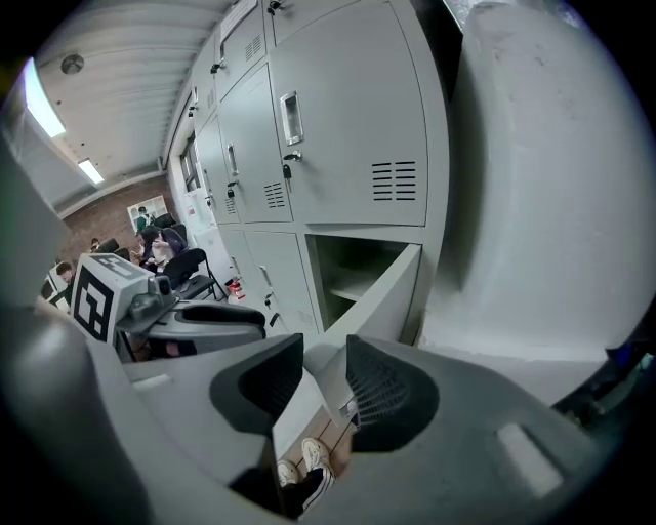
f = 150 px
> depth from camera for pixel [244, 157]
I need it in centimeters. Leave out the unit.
37.3
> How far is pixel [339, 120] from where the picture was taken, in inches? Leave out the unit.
8.0
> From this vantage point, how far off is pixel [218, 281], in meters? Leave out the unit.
1.681
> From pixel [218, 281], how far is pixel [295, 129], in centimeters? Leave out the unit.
198.4
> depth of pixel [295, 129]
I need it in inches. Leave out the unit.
9.6
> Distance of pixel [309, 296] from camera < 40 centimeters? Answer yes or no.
No
